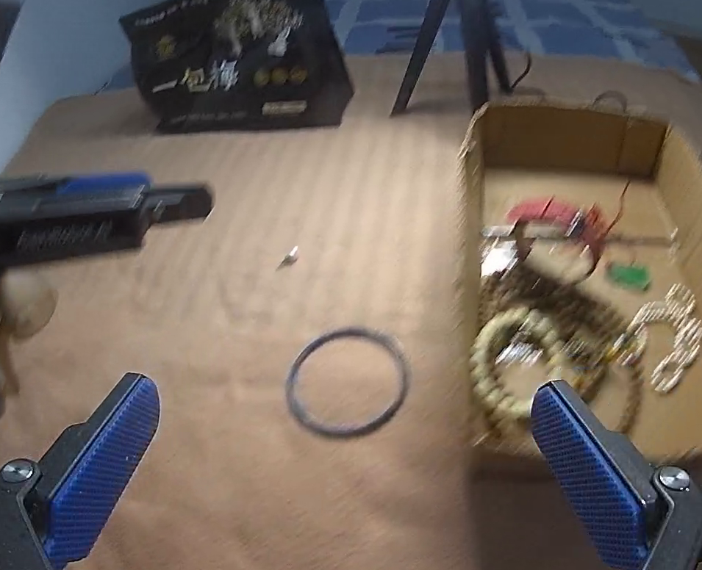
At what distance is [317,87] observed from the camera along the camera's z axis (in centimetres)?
40.9

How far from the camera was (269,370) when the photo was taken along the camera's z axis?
277mm

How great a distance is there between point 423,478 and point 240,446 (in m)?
0.106

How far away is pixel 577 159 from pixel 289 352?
0.271 m

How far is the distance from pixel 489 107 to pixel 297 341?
22.3 cm

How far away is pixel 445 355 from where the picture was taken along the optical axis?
0.266 m

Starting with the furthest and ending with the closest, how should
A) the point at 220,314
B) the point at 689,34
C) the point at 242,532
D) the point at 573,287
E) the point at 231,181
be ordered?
the point at 689,34 → the point at 231,181 → the point at 220,314 → the point at 573,287 → the point at 242,532

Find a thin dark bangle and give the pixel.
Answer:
(348,382)

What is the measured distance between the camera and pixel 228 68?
42.0 centimetres

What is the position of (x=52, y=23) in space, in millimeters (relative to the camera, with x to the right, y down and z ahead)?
(-510, -434, 547)

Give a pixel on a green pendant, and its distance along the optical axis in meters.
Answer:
(629, 278), 0.265 meters

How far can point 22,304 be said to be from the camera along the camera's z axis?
15.3 cm

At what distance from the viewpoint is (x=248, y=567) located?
0.204m

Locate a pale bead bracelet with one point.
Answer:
(487,367)

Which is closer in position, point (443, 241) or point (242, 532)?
point (242, 532)

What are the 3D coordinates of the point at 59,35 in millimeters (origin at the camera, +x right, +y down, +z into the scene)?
(-506, -419, 570)

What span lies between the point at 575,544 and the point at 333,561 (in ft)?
0.410

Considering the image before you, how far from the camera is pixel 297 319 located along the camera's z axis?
299mm

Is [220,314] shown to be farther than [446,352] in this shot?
Yes

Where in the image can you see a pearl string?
[676,346]

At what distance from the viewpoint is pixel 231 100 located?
1.443ft
